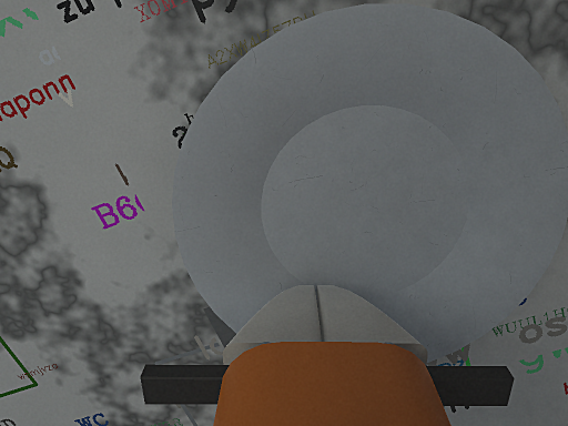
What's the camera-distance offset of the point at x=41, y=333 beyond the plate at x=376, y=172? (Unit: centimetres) About 3.6 centimeters.
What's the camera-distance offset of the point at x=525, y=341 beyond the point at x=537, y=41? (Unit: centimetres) About 4.9 centimeters.
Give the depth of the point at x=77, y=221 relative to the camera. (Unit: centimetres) About 17.5 centimeters.
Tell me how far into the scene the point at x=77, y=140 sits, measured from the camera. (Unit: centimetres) About 16.2 centimeters.
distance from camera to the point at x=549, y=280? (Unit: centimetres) About 18.2 centimeters.
